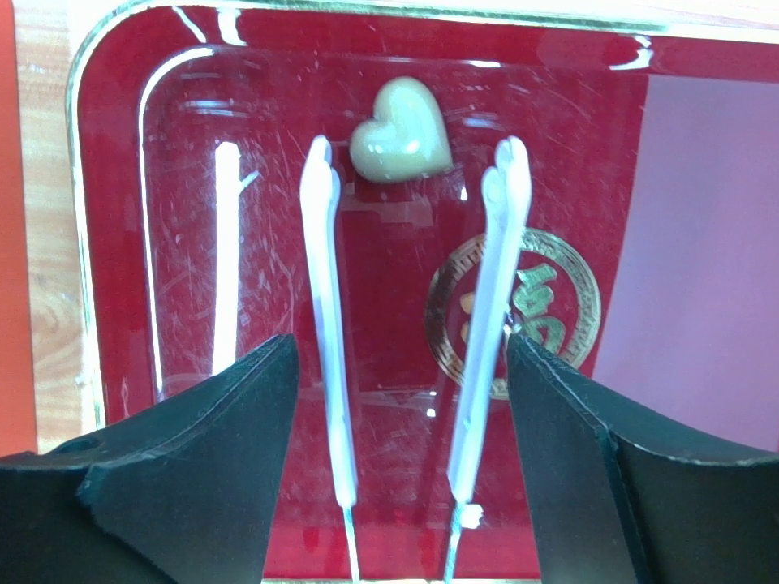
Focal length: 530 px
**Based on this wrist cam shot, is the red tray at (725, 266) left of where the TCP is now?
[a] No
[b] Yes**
a

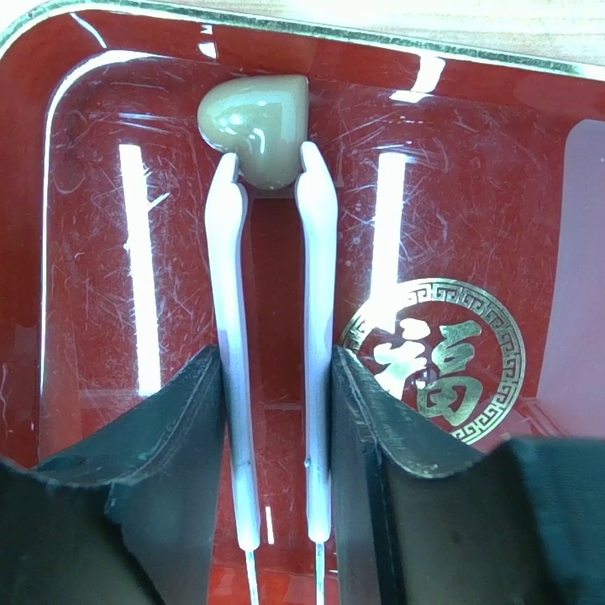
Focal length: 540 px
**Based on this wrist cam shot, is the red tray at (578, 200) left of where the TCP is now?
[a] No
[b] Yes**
a

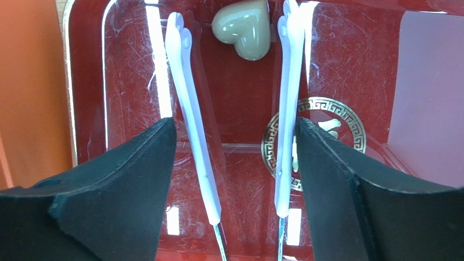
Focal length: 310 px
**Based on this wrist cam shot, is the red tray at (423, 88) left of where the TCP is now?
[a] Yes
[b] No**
b

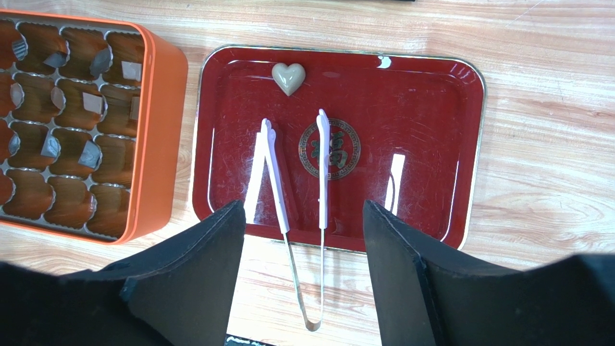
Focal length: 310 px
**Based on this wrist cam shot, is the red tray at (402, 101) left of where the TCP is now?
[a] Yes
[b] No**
b

